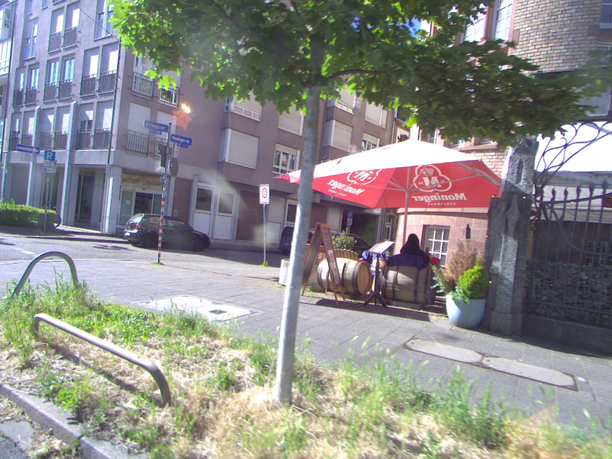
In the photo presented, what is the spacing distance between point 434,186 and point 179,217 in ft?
51.9

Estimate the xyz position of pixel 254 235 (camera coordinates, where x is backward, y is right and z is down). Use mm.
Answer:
(-24626, -3377, 388)

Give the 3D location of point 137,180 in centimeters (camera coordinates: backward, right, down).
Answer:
(-2113, -939, -259)

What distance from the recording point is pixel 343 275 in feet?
23.4

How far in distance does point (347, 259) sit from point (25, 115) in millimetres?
26049

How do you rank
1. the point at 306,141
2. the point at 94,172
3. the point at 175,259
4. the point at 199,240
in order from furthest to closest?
the point at 94,172 > the point at 199,240 > the point at 175,259 > the point at 306,141

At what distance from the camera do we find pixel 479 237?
372 inches

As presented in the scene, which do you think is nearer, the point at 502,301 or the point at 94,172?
the point at 502,301

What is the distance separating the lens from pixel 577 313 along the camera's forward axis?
5155mm

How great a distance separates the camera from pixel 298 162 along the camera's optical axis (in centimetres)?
2567

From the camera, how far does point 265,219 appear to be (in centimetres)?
2513

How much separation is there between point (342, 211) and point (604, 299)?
25134 mm

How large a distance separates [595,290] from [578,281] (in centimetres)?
22

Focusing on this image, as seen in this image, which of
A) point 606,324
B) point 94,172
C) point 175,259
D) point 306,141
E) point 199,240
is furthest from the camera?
point 94,172

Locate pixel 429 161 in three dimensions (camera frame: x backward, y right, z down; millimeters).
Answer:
(-5871, 1922, -1008)

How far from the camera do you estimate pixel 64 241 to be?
15345 millimetres

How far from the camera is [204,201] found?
875 inches

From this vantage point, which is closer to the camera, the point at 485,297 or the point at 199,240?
the point at 485,297

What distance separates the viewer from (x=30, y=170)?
2297 cm

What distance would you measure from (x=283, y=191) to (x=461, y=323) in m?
20.3

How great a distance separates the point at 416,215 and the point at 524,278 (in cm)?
620

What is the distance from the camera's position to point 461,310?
531 centimetres

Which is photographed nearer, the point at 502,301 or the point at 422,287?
the point at 502,301
